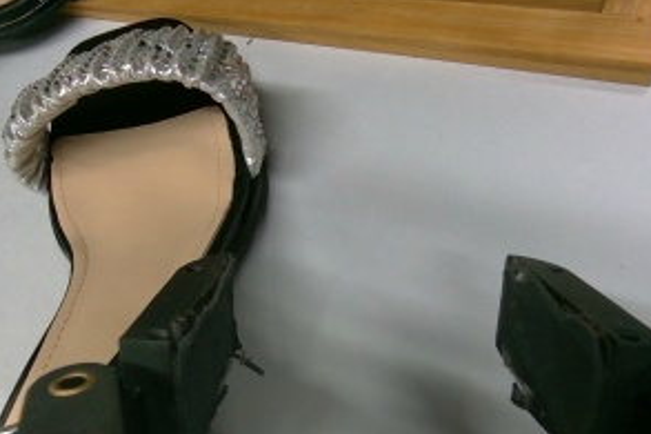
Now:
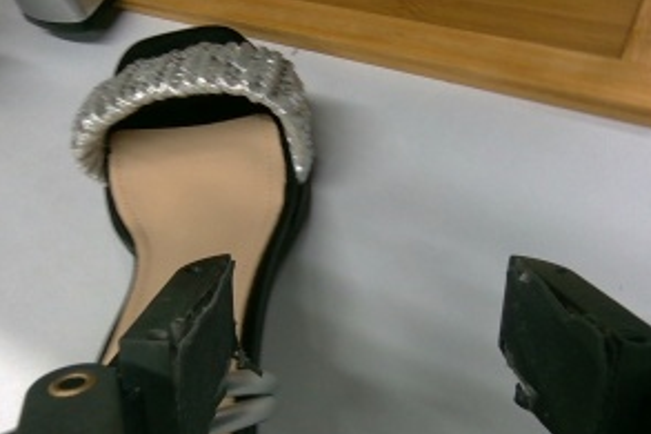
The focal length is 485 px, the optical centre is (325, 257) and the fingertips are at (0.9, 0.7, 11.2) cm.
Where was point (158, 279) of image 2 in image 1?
[95, 290]
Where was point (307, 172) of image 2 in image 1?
[260, 164]
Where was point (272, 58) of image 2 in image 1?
[210, 40]
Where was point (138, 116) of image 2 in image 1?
[73, 117]
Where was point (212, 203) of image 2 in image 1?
[156, 206]
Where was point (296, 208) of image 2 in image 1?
[248, 203]
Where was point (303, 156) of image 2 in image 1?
[253, 147]
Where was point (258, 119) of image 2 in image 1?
[206, 112]
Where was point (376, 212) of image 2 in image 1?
[339, 202]
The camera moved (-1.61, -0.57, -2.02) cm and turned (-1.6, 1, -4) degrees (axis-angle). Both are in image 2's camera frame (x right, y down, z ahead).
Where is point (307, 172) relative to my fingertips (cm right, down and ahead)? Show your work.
In image 1: (260, 164)
Lens distortion: small
Without the rotation = (260, 164) rotated by (1.6, -1, 4) degrees = (258, 145)
Parallax in x = 258 − 307 = -49 px
Pixels from centre = 258 − 325 = -67 px
Depth = (focal length × move right − pixels from centre × move ahead) / parallax = (485 × (-1.61) − (-67) × (-2.02)) / (-49) = (-780.85 − 135.34) / (-49) = -916.19 / (-49) = 18.7 cm
Right of the camera = (x − centre x) × depth / focal length = (307 − 325) × 18.7 / 485 = -0.7 cm
Down from the camera = (y − centre y) × depth / focal length = (172 − 257) × 18.7 / 485 = -3.3 cm
Offset = (right, down, depth) − fingertips = (-0.7, -3.3, 18.7) − (0.9, 0.7, 11.2) = (-1.6, -4.0, 7.5) cm
Between the fingers? no
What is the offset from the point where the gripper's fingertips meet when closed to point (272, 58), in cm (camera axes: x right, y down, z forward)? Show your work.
In image 1: (210, 40)
Lens distortion: small
Without the rotation = (210, 40) rotated by (1.6, -1, 4) degrees = (216, 15)
Parallax in x = 216 − 272 = -56 px
Pixels from centre = 216 − 325 = -109 px
Depth = (focal length × move right − pixels from centre × move ahead) / parallax = (485 × (-1.61) − (-109) × (-2.02)) / (-56) = (-780.85 − 220.18) / (-56) = -1001.03 / (-56) = 17.9 cm
Right of the camera = (x − centre x) × depth / focal length = (272 − 325) × 17.9 / 485 = -2.0 cm
Down from the camera = (y − centre y) × depth / focal length = (58 − 257) × 17.9 / 485 = -7.3 cm
Offset = (right, down, depth) − fingertips = (-2.0, -7.3, 17.9) − (0.9, 0.7, 11.2) = (-2.9, -8.0, 6.7) cm
Between the fingers? no
